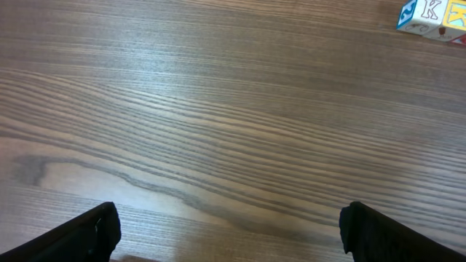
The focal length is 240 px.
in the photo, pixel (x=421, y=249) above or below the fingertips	below
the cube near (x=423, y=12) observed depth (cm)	25
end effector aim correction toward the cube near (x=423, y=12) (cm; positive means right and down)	20, -8
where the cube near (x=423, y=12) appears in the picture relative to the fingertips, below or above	above
